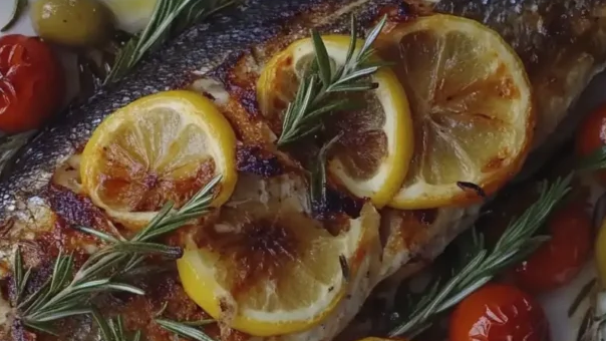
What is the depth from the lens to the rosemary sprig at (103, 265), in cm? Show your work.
Edge pixels: (14, 280), (211, 208)
Actual size across the line of sight ≈ 6.7 cm
Size in pixels = √((211 − 14)² + (280 − 208)²) = 210 px
Focal length ≈ 1880 px
Distance from the camera = focal length × actual size / size in pixels = 1880 × 6.7 / 210 = 60.0 cm
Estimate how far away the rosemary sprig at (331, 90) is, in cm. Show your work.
Edge pixels: (384, 17), (278, 145)
Actual size across the line of sight ≈ 5.3 cm
Size in pixels = √((384 − 278)² + (145 − 17)²) = 166 px
Distance from the camera = focal length × actual size / size in pixels = 1880 × 5.3 / 166 = 60.0 cm
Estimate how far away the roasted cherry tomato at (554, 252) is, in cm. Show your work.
Edge pixels: (584, 205), (526, 289)
Actual size across the line of sight ≈ 3.5 cm
Size in pixels = √((584 − 526)² + (289 − 205)²) = 102 px
Distance from the camera = focal length × actual size / size in pixels = 1880 × 3.5 / 102 = 64.5 cm
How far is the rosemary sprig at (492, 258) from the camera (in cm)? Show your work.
Edge pixels: (388, 334), (572, 174)
Actual size across the line of sight ≈ 8.2 cm
Size in pixels = √((572 − 388)² + (334 − 174)²) = 244 px
Distance from the camera = focal length × actual size / size in pixels = 1880 × 8.2 / 244 = 63.2 cm
